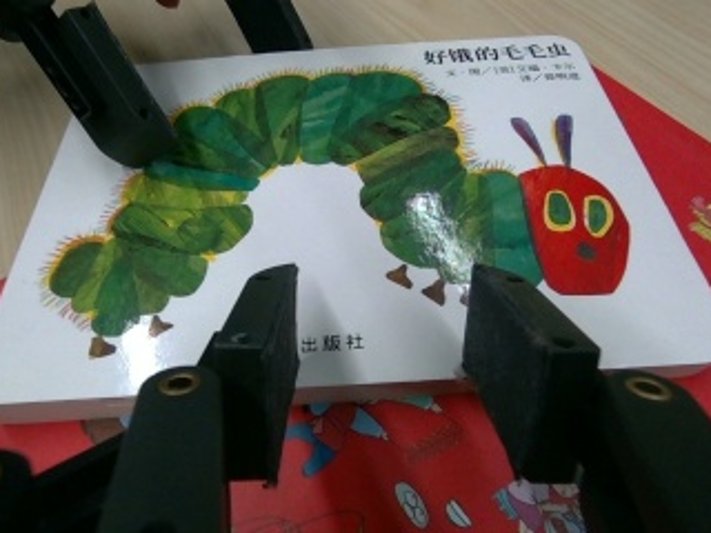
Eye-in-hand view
* **camera depth of pixel (332, 236):** 12.0 cm
* **which nearer pixel (663, 45) or pixel (558, 496):** Pixel (558, 496)
* **pixel (234, 343) depth estimate:** 6.4 cm
* **lens-to-pixel (296, 38) distance:** 18.7 cm
* **depth at pixel (545, 227):** 12.0 cm
* **pixel (467, 285) distance from viewpoint:** 10.7 cm
